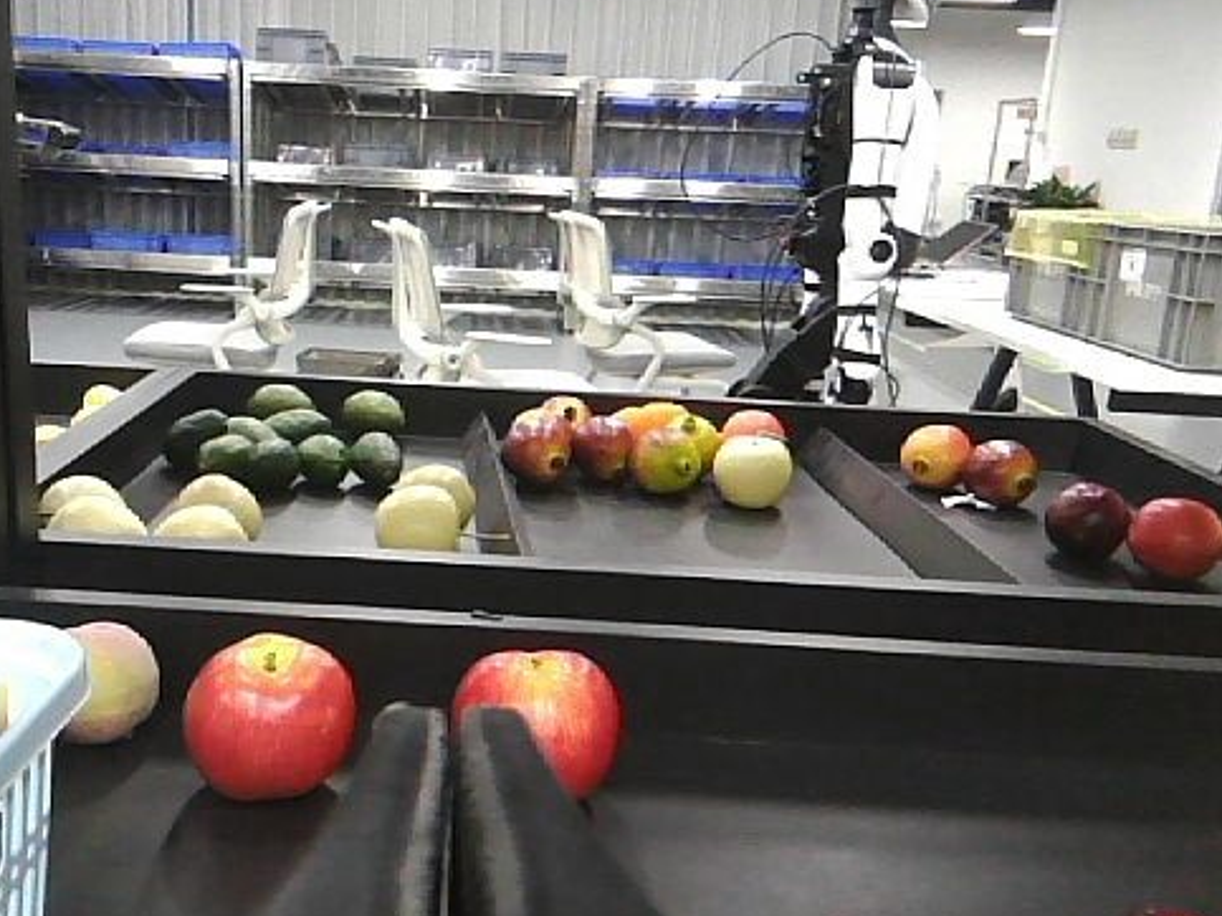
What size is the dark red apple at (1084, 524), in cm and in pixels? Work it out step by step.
True size ≈ 7.2 cm
Edges: (1069, 555), (1103, 488)
Size in the image = sqrt((1103 - 1069)^2 + (555 - 488)^2) = 75 px
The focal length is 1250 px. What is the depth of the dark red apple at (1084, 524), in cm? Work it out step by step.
Depth = focal length * true size / size in the image = 1250 * 7.2 / 75 = 120.0 cm
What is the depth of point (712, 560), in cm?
117.8
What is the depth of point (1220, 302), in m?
1.964
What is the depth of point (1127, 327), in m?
2.167
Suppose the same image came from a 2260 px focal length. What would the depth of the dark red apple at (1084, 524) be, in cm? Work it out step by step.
Depth = focal length * true size / size in the image = 2260 * 7.2 / 75 = 217.0 cm
